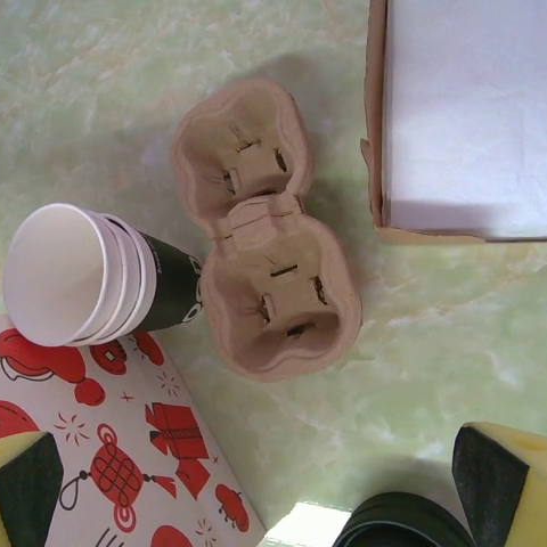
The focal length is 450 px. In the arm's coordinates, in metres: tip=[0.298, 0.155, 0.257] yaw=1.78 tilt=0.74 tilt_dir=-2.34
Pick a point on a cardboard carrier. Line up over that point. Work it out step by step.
Cardboard carrier: pixel (282, 301)
Spot straight below the gripper: (415, 371)
Offset right in the image ≈ -0.089 m
Offset up in the image ≈ 0.054 m
Image right, in the arm's axes = (cos(yaw), sin(yaw)) = (cos(1.78), sin(1.78)) = (-0.208, 0.978)
Image up, in the arm's axes = (-sin(yaw), cos(yaw)) = (-0.978, -0.208)
Move = offset right × image right + offset up × image up = -0.089 × (-0.208, 0.978) + 0.054 × (-0.978, -0.208) = (-0.034, -0.098) m
Target = tip + move = (0.298, 0.155) + (-0.034, -0.098) = (0.264, 0.057) m
Length of the move = √((-0.034)² + (-0.098)²) = 0.104 m
Lined up already (within 0.02 m)? 0.104 ≥ 0.02, so no
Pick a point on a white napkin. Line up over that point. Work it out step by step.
White napkin: pixel (497, 111)
Spot straight below the gripper: (415, 371)
Offset right in the image ≈ 0.066 m
Offset up in the image ≈ 0.164 m
Image right, in the arm's axes = (cos(yaw), sin(yaw)) = (cos(1.78), sin(1.78)) = (-0.208, 0.978)
Image up, in the arm's axes = (-sin(yaw), cos(yaw)) = (-0.978, -0.208)
Move = offset right × image right + offset up × image up = 0.066 × (-0.208, 0.978) + 0.164 × (-0.978, -0.208) = (-0.174, 0.030) m
Target = tip + move = (0.298, 0.155) + (-0.174, 0.030) = (0.124, 0.185) m
Length of the move = √((-0.174)² + 0.030²) = 0.177 m
Lined up already (within 0.02 m)? 0.177 ≥ 0.02, so no
